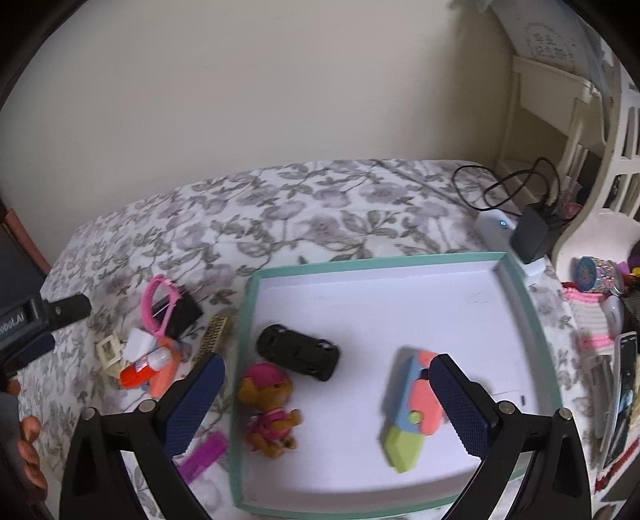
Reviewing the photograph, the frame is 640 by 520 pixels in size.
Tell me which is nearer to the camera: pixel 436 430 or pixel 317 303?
pixel 436 430

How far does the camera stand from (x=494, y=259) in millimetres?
242

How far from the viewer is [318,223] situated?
0.33 metres

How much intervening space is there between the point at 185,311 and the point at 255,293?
8.5cm

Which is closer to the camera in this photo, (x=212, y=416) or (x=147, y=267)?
(x=212, y=416)

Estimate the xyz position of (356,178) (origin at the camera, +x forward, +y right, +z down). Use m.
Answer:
(0.398, 0.055, -0.179)

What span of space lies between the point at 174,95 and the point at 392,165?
1.600 feet

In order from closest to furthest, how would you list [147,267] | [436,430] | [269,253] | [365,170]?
[436,430], [269,253], [147,267], [365,170]

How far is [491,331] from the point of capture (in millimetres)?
211

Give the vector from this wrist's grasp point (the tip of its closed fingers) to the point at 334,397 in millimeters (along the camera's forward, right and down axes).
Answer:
(69, 8, 64)

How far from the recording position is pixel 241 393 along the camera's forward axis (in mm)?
170

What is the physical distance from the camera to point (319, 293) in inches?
10.41

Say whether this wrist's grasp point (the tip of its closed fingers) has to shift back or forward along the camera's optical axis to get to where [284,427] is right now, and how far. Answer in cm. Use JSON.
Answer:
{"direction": "forward", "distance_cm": 3.3}

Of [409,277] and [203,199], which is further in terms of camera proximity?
[203,199]

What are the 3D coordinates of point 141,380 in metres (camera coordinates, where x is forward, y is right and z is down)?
(0.187, -0.189, 0.102)

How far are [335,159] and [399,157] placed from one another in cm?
14.0

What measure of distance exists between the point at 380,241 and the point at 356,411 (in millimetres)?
199

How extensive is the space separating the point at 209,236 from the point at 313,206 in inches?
6.56

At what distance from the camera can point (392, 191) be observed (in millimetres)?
365

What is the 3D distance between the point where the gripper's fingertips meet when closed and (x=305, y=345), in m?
0.08

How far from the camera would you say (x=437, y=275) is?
260 millimetres

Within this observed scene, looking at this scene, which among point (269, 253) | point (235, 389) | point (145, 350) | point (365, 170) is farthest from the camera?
point (365, 170)

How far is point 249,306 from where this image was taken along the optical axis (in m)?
0.24

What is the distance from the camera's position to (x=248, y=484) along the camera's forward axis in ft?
0.50

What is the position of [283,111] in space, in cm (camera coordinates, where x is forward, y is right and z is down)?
(39.5, -8.0, -33.4)

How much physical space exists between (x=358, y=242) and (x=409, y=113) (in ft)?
1.08

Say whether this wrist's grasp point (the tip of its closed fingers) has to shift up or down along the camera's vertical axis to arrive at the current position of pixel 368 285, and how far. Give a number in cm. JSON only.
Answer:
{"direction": "up", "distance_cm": 3.3}
